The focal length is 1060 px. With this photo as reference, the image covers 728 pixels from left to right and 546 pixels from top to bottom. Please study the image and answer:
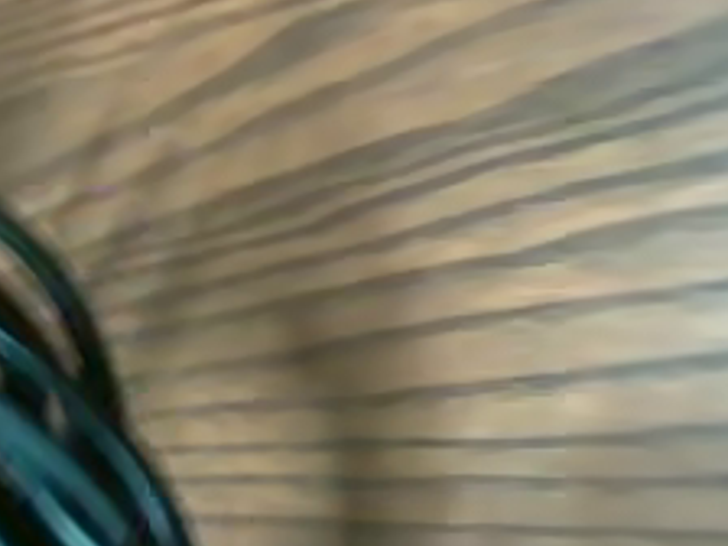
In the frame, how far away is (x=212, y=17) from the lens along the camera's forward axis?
201 mm

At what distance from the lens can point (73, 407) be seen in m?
0.133

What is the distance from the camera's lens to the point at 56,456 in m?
0.128

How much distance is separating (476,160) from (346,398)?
1.86 inches

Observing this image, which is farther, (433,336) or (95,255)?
(95,255)

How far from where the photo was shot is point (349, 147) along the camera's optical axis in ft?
0.594

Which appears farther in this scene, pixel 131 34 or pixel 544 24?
pixel 131 34

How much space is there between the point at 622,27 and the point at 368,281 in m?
0.058

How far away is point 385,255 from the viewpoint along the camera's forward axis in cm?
17.7

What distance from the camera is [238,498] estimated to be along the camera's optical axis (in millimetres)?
200

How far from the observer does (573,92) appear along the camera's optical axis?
0.507 ft

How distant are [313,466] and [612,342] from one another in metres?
0.063

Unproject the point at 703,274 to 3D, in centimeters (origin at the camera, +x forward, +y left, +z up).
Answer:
(14.2, -4.5, 0.0)

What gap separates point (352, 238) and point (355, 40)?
0.108 feet

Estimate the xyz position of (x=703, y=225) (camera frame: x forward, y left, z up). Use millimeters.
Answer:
(142, -45, 6)

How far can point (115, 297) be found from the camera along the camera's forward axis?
22.2cm

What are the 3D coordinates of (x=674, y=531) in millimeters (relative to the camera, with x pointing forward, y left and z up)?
(145, -43, -36)

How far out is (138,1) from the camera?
0.706 feet

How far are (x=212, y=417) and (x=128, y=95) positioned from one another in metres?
0.068

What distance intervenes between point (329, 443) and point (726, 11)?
95 millimetres
